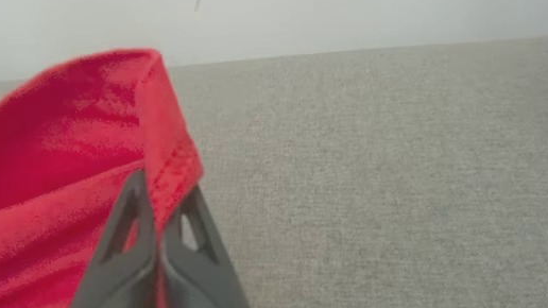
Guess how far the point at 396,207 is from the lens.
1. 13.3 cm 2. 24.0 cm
2
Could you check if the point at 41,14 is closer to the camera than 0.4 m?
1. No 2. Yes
1
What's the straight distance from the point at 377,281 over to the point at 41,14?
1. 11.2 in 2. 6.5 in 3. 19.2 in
3
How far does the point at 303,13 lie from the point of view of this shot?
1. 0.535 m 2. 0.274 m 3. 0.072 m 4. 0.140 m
1
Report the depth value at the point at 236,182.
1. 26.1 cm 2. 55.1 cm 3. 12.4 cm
1
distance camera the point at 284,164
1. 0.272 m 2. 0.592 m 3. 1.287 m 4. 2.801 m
1
